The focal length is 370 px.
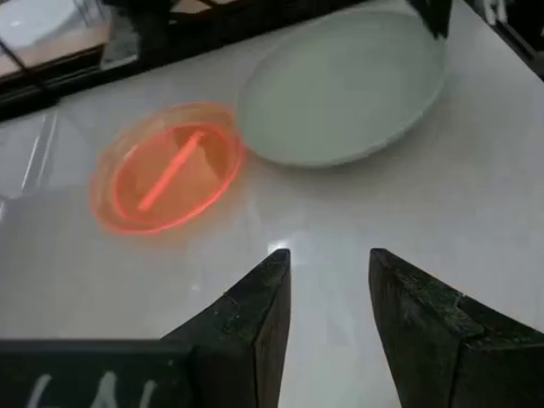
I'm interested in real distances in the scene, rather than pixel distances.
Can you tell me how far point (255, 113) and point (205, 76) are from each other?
108mm

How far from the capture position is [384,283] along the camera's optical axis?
0.091m

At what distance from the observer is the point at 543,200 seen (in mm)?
245

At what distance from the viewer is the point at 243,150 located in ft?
1.159

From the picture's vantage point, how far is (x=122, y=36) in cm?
50.8

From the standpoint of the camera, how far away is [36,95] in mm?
494

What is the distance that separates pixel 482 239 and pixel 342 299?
0.344ft

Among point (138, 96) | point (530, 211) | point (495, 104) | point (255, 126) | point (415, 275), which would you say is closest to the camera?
point (415, 275)

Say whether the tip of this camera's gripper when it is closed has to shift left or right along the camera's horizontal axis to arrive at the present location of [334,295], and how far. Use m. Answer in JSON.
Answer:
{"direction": "right", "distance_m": 0.025}

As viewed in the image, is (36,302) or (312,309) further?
(36,302)

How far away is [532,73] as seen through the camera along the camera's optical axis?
311mm

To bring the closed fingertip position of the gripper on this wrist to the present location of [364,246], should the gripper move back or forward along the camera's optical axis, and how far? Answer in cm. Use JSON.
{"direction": "forward", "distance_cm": 15.6}

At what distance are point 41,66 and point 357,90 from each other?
441mm

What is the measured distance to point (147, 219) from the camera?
1.104 ft

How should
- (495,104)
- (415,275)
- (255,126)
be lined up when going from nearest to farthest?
(415,275), (495,104), (255,126)

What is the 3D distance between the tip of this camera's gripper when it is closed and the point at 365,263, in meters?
0.158

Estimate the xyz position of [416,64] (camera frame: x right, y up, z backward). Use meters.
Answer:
(0.138, 0.133, -0.340)

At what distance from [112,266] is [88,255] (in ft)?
0.101

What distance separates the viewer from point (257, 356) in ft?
0.203

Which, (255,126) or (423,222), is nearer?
(423,222)

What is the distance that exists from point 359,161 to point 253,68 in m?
0.194

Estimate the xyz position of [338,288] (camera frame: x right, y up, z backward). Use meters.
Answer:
(0.046, -0.059, -0.252)

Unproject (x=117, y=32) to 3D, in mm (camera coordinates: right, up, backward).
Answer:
(-210, 235, -518)

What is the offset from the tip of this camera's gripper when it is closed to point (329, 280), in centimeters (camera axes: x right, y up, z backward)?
(2.3, -3.4, -14.9)

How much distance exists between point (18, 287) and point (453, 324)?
1.227 feet

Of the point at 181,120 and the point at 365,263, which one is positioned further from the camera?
the point at 181,120

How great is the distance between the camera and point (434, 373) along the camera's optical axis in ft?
0.217
